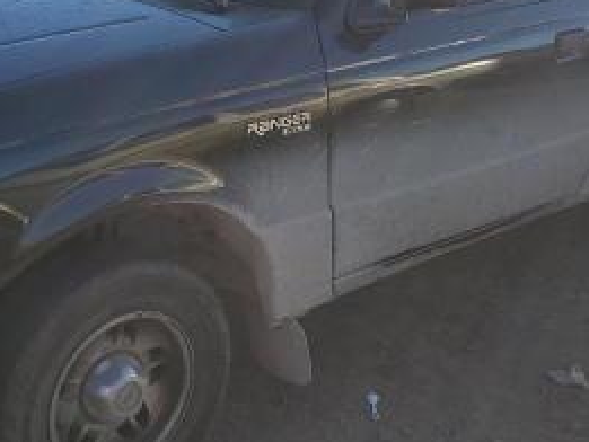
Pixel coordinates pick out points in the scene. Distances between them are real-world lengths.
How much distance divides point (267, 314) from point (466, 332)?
1329 millimetres

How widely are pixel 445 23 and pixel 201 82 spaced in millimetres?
987

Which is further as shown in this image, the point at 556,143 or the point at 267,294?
the point at 556,143

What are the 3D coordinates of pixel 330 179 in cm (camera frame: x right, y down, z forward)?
(11, -12, 326)

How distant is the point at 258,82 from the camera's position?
302cm

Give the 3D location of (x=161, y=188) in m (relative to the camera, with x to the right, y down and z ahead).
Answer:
(-0.34, -0.08, 2.80)

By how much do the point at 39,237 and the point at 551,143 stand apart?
2.07m

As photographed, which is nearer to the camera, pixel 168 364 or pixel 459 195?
pixel 168 364

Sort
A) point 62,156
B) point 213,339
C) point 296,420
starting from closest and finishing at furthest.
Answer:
point 62,156
point 213,339
point 296,420

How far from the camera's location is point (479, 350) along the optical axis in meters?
4.24

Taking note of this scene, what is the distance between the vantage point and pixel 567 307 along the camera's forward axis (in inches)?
182

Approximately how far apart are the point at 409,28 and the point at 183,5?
2.33 ft

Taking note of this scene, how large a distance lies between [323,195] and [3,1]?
1.14m

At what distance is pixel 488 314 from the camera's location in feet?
14.9

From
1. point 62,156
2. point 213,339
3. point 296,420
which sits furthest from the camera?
point 296,420

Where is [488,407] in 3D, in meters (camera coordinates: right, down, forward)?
(0.66, 0.63, 3.87)

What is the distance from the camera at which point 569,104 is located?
13.1 ft

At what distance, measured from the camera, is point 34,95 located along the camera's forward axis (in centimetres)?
267

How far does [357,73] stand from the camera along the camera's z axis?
324 centimetres

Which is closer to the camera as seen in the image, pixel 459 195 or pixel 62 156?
pixel 62 156

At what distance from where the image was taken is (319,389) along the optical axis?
3923 millimetres

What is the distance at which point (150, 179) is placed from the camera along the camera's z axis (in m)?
2.79

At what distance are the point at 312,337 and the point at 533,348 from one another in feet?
2.75
